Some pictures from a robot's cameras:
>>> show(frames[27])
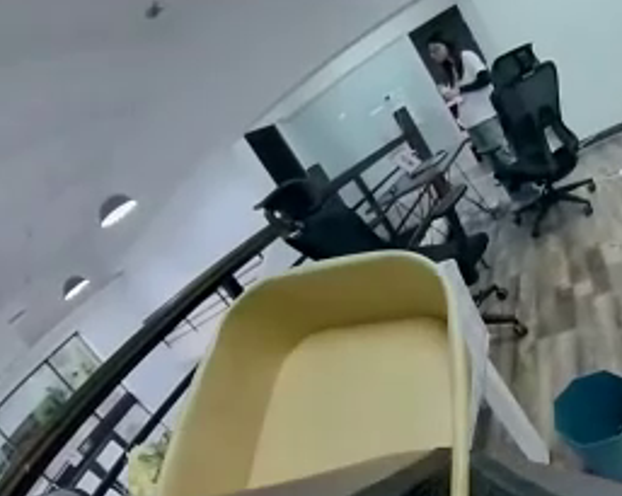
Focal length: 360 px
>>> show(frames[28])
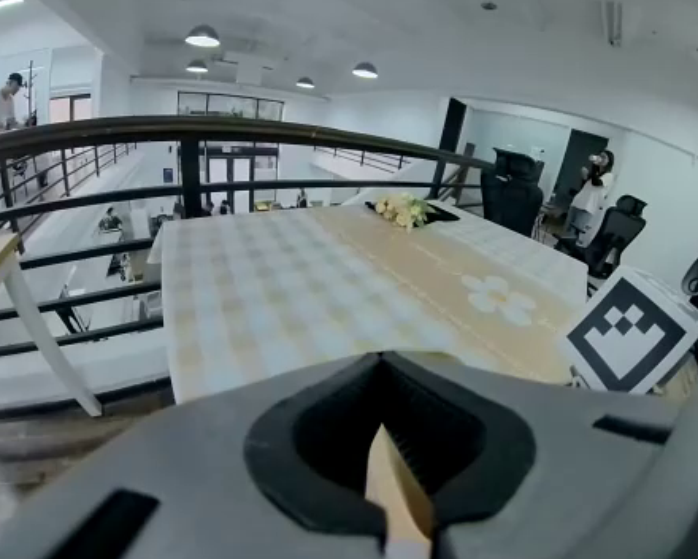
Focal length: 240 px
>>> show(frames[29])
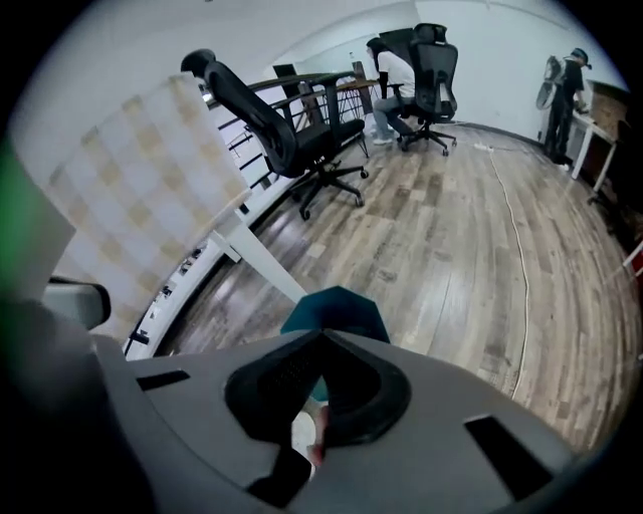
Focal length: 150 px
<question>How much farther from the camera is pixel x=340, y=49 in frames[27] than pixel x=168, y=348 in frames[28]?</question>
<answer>3.5 metres.</answer>
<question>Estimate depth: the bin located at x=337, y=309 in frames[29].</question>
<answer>0.4 metres.</answer>
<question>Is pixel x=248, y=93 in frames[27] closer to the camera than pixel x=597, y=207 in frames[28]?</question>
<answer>No.</answer>
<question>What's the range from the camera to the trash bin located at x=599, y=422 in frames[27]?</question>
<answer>0.7 metres.</answer>
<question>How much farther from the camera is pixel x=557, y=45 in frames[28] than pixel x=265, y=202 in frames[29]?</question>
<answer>0.5 metres.</answer>
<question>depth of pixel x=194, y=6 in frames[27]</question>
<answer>4.1 metres.</answer>
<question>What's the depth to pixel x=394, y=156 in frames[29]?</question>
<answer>1.3 metres.</answer>
